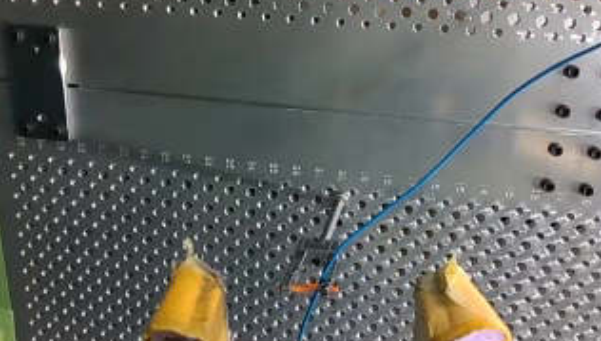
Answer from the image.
estimated depth of pixel <406, 134> - 47.2 cm
line length pixel <571, 254> to pixel <88, 130> - 43.4 cm
pixel <124, 288> camera depth - 56.6 cm
